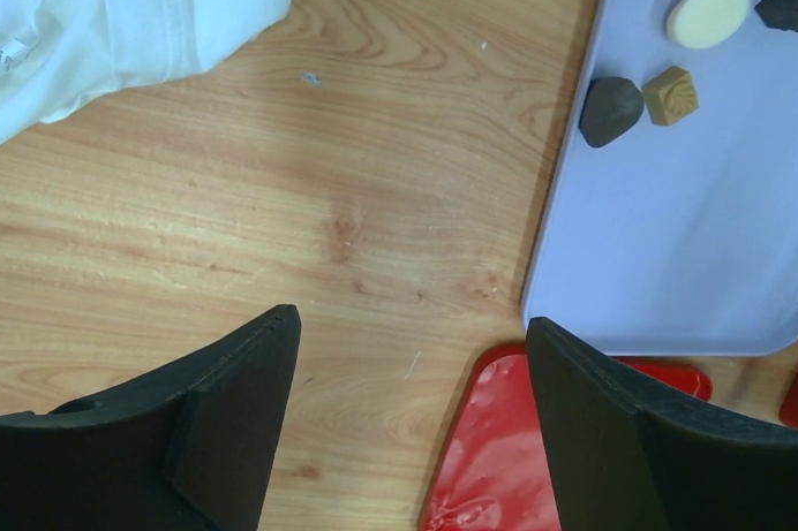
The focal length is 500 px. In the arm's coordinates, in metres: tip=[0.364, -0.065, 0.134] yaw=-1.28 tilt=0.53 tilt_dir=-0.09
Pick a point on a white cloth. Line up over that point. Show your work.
White cloth: pixel (54, 46)
Going straight down, the gripper lands at: (365, 209)
Error right in the picture ≈ -0.108 m
Error up in the picture ≈ 0.076 m
Picture right, in the arm's axes = (cos(yaw), sin(yaw)) = (cos(-1.28), sin(-1.28)) = (0.287, -0.958)
Picture up, in the arm's axes = (-sin(yaw), cos(yaw)) = (0.958, 0.287)
Move = error right · picture right + error up · picture up = -0.108 · (0.287, -0.958) + 0.076 · (0.958, 0.287) = (0.042, 0.125) m
Target = tip + move = (0.364, -0.065) + (0.042, 0.125) = (0.406, 0.060) m
Distance to move = √(0.042² + 0.125²) = 0.132 m
Lined up already (within 0.02 m)? 0.132 ≥ 0.02, so no
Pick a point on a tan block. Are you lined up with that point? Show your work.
Tan block: pixel (671, 93)
Going straight down, the gripper lands at: (365, 209)
Error right in the picture ≈ 0.152 m
Error up in the picture ≈ 0.061 m
Picture right, in the arm's axes = (cos(yaw), sin(yaw)) = (cos(-1.28), sin(-1.28)) = (0.287, -0.958)
Picture up, in the arm's axes = (-sin(yaw), cos(yaw)) = (0.958, 0.287)
Move = error right · picture right + error up · picture up = 0.152 · (0.287, -0.958) + 0.061 · (0.958, 0.287) = (0.102, -0.128) m
Target = tip + move = (0.364, -0.065) + (0.102, -0.128) = (0.466, -0.193) m
Distance to move = √(0.102² + (-0.128)²) = 0.164 m
Lined up (within 0.02 m)? 0.164 ≥ 0.02, so no
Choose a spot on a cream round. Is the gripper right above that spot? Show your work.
Cream round: pixel (707, 13)
Going straight down, the gripper lands at: (365, 209)
Error right in the picture ≈ 0.161 m
Error up in the picture ≈ 0.097 m
Picture right, in the arm's axes = (cos(yaw), sin(yaw)) = (cos(-1.28), sin(-1.28)) = (0.287, -0.958)
Picture up, in the arm's axes = (-sin(yaw), cos(yaw)) = (0.958, 0.287)
Move = error right · picture right + error up · picture up = 0.161 · (0.287, -0.958) + 0.097 · (0.958, 0.287) = (0.139, -0.126) m
Target = tip + move = (0.364, -0.065) + (0.139, -0.126) = (0.503, -0.191) m
Distance to move = √(0.139² + (-0.126)²) = 0.188 m
Lined up (within 0.02 m)? 0.188 ≥ 0.02, so no
